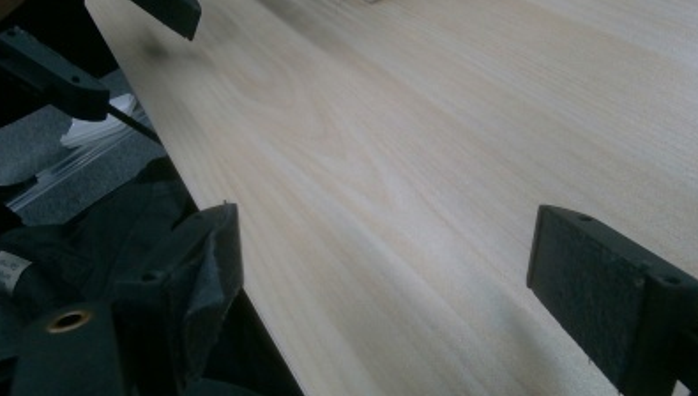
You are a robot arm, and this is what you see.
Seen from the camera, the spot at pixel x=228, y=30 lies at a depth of two hundred forty-two millimetres.
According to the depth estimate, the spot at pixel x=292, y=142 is one hundred seventy-eight millimetres from the camera.
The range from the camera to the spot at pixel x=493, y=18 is one hundred ninety-two millimetres.
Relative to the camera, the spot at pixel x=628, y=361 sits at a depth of sixty-six millimetres.
